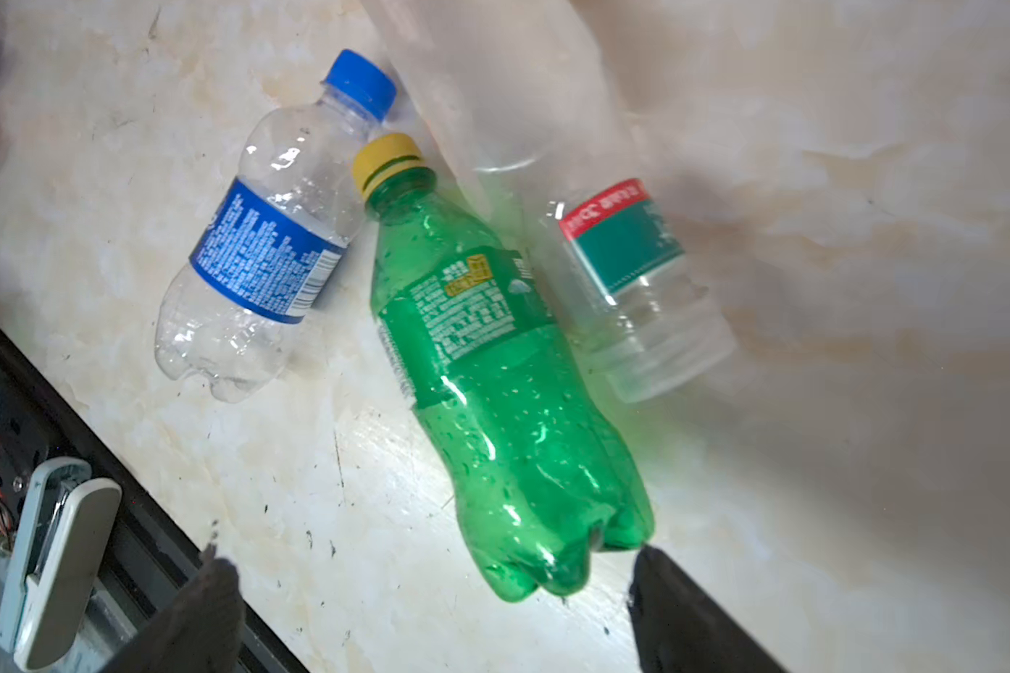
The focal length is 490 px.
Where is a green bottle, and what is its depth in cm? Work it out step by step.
Location: (548, 487)
Edge pixels: (397, 135), (583, 584)
Apparent size = sqrt((583 - 397)**2 + (584 - 135)**2) = 486 px
Physical size ~ 16.2 cm
Depth = focal length * physical size / apparent size = 490 * 16.2 / 486 = 16.3 cm
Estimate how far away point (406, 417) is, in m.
0.230
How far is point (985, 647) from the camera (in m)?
0.142
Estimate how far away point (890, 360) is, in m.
0.155
